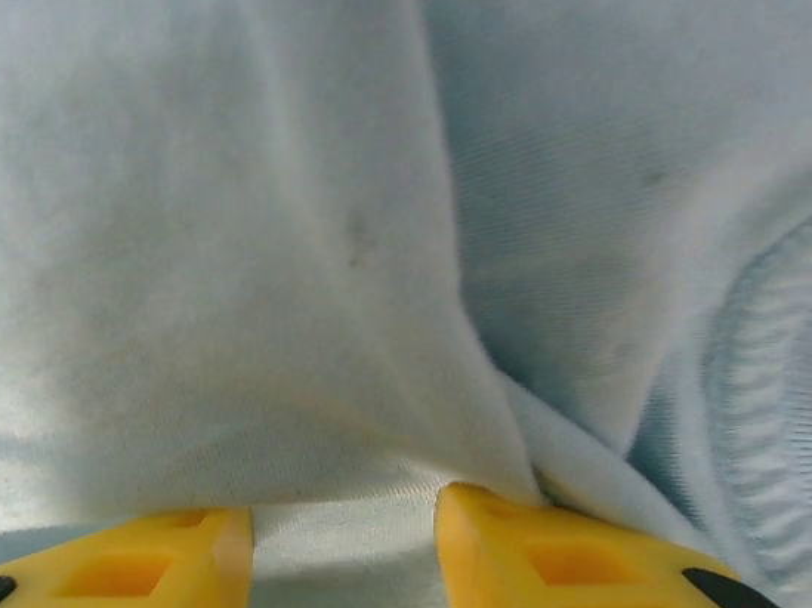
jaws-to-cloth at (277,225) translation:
0.9 centimetres to the left, 4.8 centimetres up and 0.1 centimetres forward
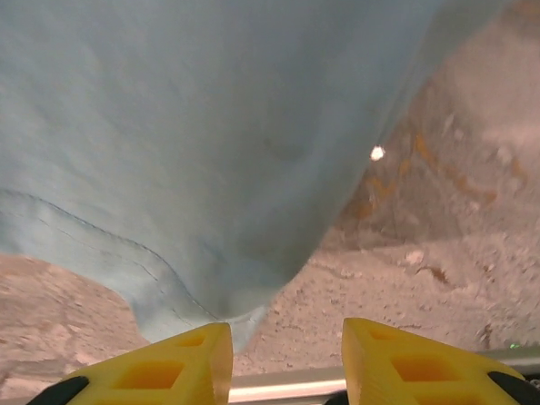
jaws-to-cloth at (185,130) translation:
2.6 centimetres to the left, 4.9 centimetres up and 2.3 centimetres forward
